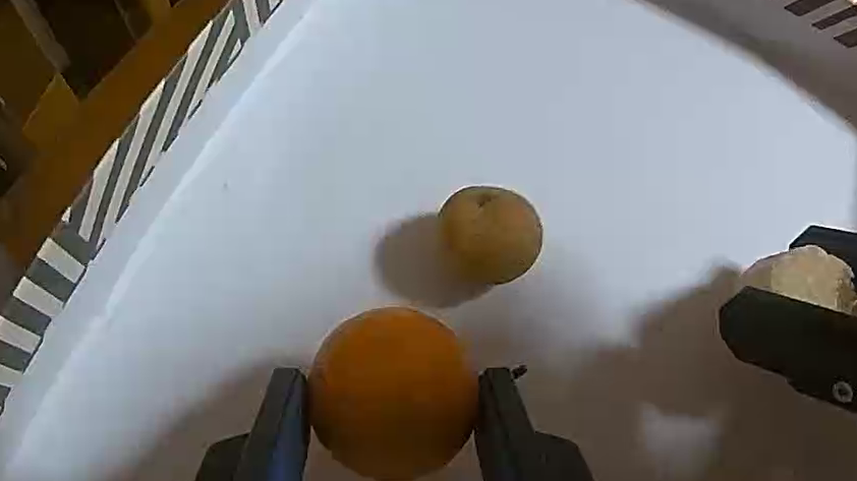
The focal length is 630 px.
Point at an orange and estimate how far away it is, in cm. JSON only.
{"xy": [388, 385], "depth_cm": 10.7}
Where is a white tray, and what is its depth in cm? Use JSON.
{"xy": [677, 120], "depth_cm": 18.2}
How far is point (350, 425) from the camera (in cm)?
10.6
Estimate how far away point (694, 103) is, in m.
0.185
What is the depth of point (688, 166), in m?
0.176
